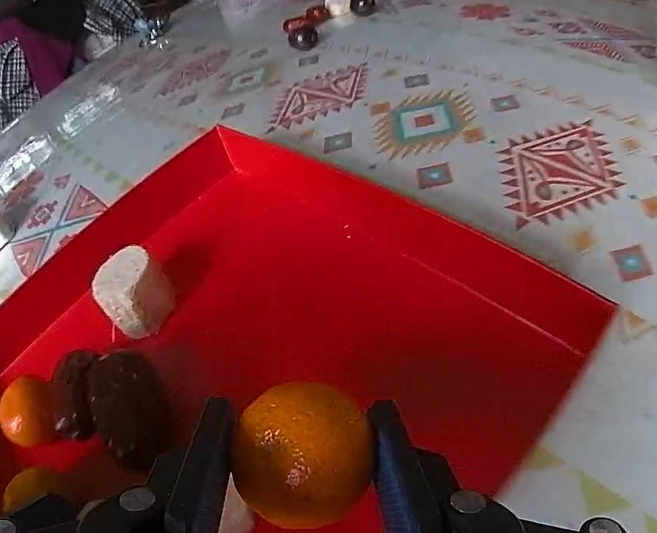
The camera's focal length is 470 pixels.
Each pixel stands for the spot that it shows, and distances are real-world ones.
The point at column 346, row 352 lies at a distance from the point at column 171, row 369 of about 7.9 centimetres.
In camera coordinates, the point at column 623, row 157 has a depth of 22.4 centimetres.
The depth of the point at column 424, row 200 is 23.5 centimetres.
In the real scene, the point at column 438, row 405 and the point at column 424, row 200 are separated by 11.3 centimetres, point to point.
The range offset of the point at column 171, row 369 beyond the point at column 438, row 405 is 3.7 centimetres.
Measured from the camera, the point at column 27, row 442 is 16.7 centimetres away.
